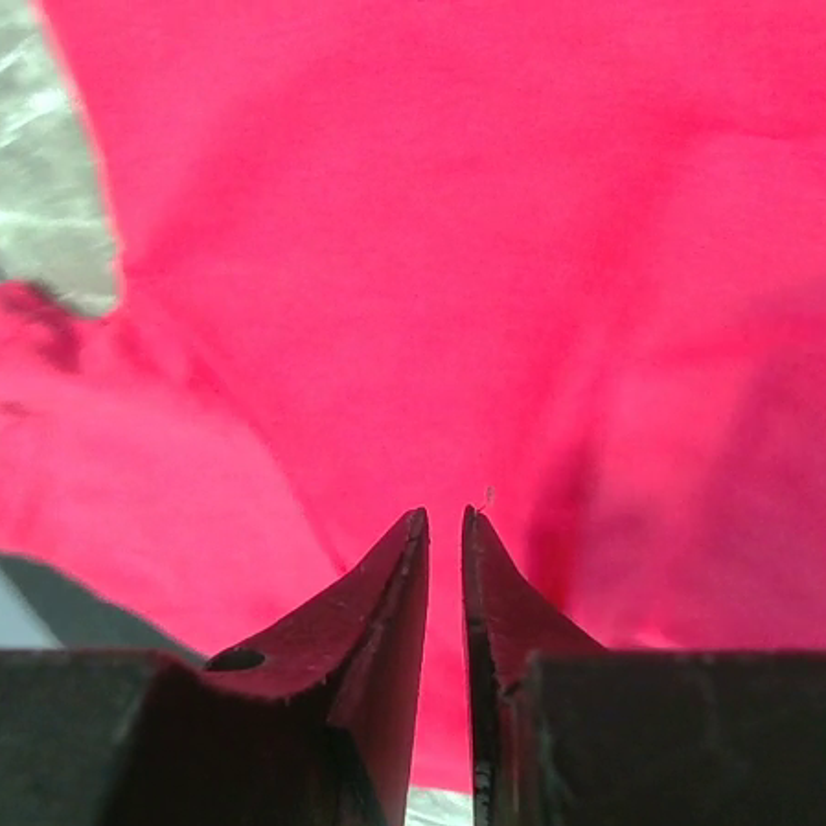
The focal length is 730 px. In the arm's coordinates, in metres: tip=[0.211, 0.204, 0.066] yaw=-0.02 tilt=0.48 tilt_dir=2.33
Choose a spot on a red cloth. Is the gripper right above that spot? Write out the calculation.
Red cloth: at (677, 275)
Spot straight below the gripper: (519, 411)
Error right in the picture ≈ 0.035 m
Error up in the picture ≈ 0.041 m
Picture right, in the arm's axes = (cos(yaw), sin(yaw)) = (cos(-0.02), sin(-0.02)) = (1.000, -0.020)
Picture up, in the arm's axes = (-sin(yaw), cos(yaw)) = (0.020, 1.000)
Move = error right × picture right + error up × picture up = 0.035 × (1.000, -0.020) + 0.041 × (0.020, 1.000) = (0.036, 0.040) m
Goal = tip + move = (0.211, 0.204) + (0.036, 0.040) = (0.247, 0.244) m
Length of the move = √(0.036² + 0.040²) = 0.054 m
Lined up (within 0.02 m)? 0.054 ≥ 0.02, so no
